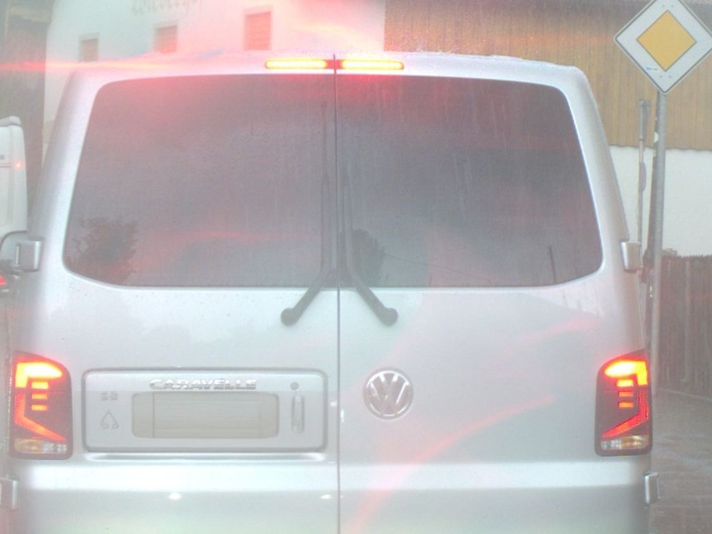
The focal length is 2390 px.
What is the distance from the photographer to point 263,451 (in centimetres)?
632

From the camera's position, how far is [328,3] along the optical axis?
35.1 meters

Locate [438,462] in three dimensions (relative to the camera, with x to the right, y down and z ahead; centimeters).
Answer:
(22, 52, 634)

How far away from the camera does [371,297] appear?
634 centimetres

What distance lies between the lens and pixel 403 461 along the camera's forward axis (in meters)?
6.32

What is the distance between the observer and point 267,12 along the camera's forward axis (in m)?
37.1

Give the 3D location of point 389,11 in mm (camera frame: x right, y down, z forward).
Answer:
(498, -3720, 34983)

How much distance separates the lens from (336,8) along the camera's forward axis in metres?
34.9

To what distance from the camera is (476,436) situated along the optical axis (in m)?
6.36

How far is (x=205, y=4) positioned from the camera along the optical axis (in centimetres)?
3955

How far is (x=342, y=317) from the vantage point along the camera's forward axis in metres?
6.31
